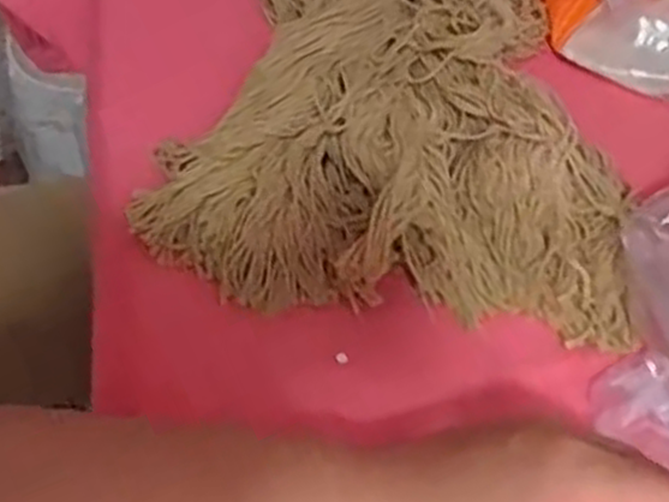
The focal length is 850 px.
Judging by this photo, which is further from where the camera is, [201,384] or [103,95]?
[103,95]

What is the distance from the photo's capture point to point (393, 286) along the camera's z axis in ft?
1.376

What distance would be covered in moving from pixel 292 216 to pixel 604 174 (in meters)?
0.178

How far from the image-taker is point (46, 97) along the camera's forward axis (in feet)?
2.900

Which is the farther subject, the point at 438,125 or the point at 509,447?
the point at 438,125

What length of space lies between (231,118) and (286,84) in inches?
1.35

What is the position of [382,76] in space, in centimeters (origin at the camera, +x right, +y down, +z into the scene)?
(2.4, -9.0, 43.0)

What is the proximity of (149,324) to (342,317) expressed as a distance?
92 millimetres

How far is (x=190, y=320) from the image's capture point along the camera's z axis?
1.310 ft

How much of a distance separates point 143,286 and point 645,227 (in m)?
0.246

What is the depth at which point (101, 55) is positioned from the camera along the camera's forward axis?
0.609m

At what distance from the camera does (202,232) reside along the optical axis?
411mm

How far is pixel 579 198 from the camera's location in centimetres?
46.3

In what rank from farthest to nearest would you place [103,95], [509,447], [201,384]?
[103,95], [201,384], [509,447]

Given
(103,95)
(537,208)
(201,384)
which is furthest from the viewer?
(103,95)

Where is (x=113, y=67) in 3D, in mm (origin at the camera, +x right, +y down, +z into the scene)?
(-165, -137, 609)

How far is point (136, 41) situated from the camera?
23.64 inches

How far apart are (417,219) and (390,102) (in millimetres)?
65

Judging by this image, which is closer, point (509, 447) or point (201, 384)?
point (509, 447)

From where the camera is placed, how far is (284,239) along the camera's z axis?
1.342 ft

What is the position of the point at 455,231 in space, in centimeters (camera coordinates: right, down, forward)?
(5.5, -1.0, 39.6)

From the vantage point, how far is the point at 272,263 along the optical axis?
410 mm

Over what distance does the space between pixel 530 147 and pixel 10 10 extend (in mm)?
379
